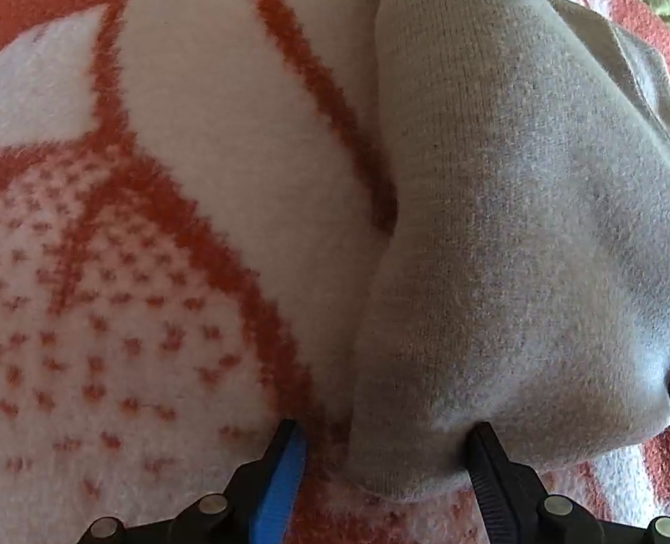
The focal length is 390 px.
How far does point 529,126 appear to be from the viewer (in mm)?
103

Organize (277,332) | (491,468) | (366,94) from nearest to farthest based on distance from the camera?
(491,468), (277,332), (366,94)

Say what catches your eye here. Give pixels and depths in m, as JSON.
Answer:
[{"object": "orange-and-white fleece blanket", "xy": [76, 285], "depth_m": 0.110}]

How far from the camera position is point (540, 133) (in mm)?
105

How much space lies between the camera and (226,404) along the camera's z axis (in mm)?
113

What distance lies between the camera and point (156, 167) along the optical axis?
131 mm

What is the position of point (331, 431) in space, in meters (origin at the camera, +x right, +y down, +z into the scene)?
(-0.002, 0.051, 0.120)

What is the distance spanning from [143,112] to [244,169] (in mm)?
52

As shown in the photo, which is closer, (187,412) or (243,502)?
(243,502)

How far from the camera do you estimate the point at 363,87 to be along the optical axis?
0.558 feet

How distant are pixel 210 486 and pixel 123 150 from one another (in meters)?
0.122

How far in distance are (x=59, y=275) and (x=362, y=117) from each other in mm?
137

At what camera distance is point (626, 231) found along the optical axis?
0.391ft

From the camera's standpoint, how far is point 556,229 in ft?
0.345

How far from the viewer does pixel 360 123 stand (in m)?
0.164

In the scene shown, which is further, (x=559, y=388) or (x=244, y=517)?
(x=559, y=388)

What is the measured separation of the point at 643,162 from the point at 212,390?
193 mm

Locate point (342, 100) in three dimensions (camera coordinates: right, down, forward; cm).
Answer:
(0.2, -7.8, 16.5)
